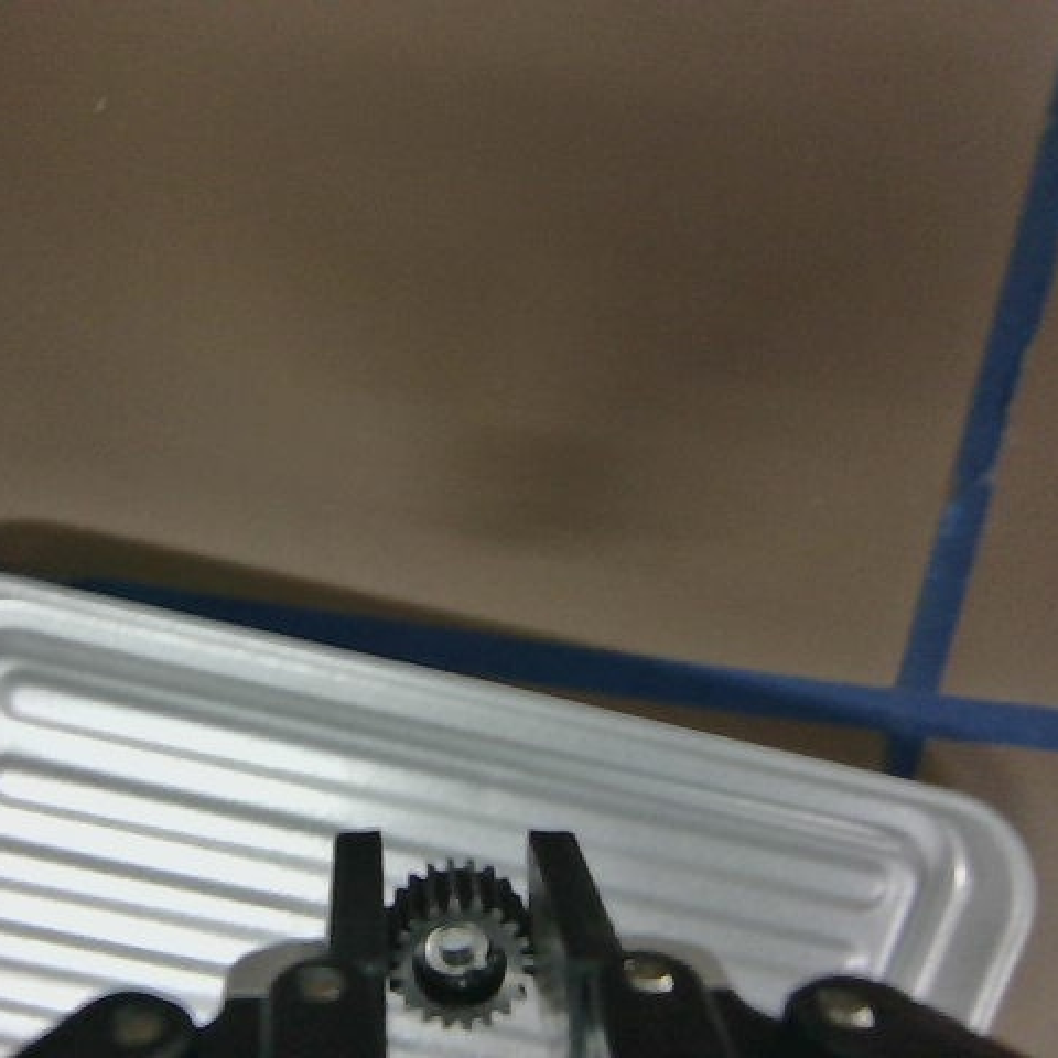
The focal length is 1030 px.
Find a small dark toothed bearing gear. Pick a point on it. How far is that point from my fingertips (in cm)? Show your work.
Where the fingertips would meet: at (454, 898), depth ~ 16.0 cm
Small dark toothed bearing gear: at (459, 942), depth ~ 14.3 cm
Ahead = object depth - fingertip depth = 14.3 - 16.0 = -1.7 cm
Right of the fingertips ~ -0.1 cm
Down from the fingertips ~ 0.0 cm
Straight-line distance = sqrt(ahead**2 + right**2 + down**2) = sqrt((-1.7)**2 + (-0.1)**2 + 0.0**2) = 1.7 cm
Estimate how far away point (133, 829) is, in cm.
24.4
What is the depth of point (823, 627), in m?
0.235
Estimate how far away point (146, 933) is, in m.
0.250
